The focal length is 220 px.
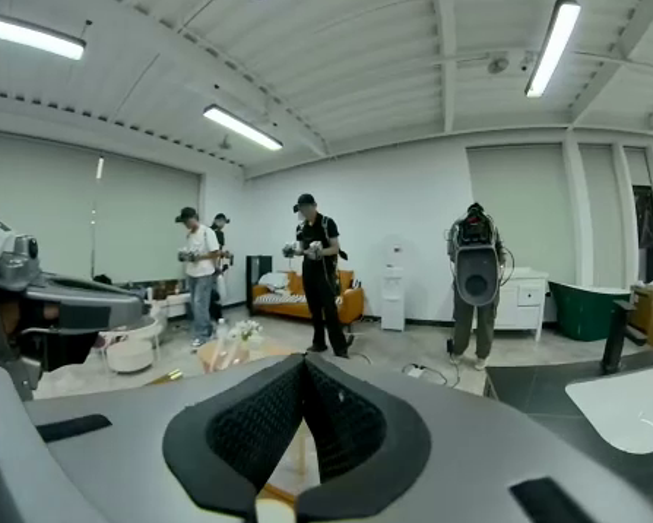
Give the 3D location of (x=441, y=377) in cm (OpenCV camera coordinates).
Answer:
(96.4, 96.4, 164.8)

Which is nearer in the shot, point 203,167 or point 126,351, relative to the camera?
point 126,351

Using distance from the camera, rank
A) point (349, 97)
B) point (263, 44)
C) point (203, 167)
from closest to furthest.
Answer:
1. point (263, 44)
2. point (349, 97)
3. point (203, 167)

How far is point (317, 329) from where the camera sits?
2.17 m

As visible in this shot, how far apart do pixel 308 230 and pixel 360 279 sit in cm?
151.2

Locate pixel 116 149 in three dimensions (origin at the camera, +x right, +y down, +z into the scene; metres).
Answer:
(-2.803, -1.484, 2.005)

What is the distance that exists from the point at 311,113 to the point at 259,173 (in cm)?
185.1

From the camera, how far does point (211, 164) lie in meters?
3.37

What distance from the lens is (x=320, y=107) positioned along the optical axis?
2.32 m

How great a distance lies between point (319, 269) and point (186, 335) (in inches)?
77.87

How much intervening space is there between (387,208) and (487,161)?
5.107 ft

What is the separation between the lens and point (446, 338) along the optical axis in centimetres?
242.3

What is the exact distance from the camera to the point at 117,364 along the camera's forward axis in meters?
1.38

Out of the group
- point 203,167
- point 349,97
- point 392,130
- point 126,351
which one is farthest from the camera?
point 203,167

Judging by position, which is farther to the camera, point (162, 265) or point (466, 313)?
point (162, 265)

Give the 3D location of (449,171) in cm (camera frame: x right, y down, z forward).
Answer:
(167.6, -118.8, 268.6)

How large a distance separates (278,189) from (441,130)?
2824mm

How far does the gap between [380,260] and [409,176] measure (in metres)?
1.27

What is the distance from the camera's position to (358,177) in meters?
3.24

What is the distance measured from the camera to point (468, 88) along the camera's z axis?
71.35 inches

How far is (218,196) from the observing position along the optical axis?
356.8 cm

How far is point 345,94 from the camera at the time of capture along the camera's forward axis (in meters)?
2.08

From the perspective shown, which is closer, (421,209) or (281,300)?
(421,209)
